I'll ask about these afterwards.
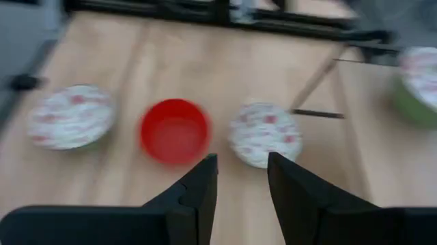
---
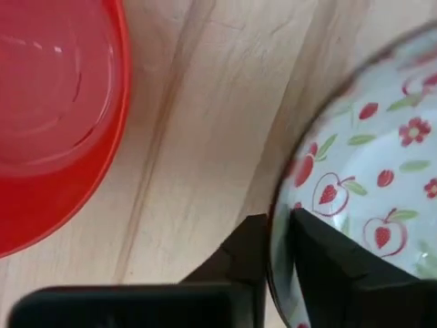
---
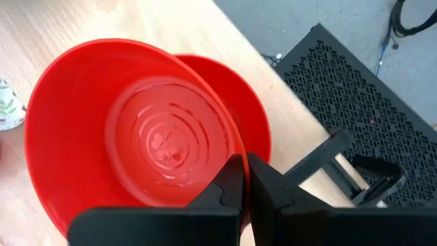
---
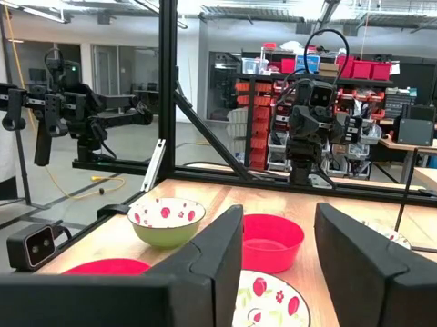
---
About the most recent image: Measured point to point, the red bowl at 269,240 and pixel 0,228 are 2.33 m apart.
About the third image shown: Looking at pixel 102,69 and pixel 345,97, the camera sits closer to pixel 102,69.
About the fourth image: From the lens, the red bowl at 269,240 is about 0.49 m away.
